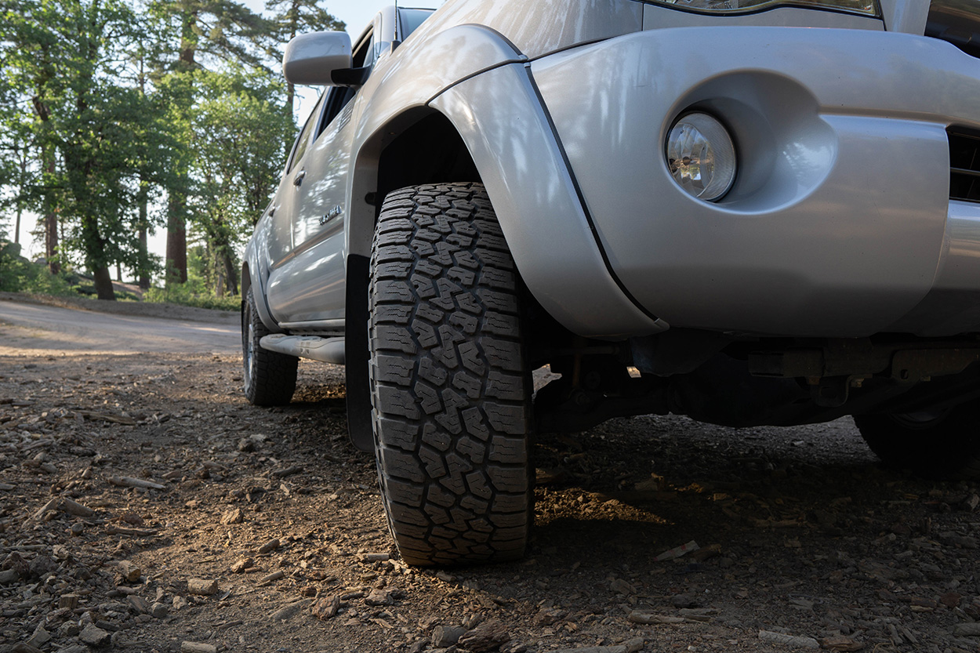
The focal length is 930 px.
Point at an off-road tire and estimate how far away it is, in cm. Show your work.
Location: (449, 378)
Endpoints: (434, 186), (463, 563)
Apparent span = sqrt((463 - 434)^2 + (563 - 186)^2) = 378 px
Physical span: about 66.6 cm
Distance from the camera = focal length * physical span / apparent span = 930 * 66.6 / 378 = 163.9 cm
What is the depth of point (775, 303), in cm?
145.4
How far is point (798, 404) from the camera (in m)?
1.956
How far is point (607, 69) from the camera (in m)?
1.460
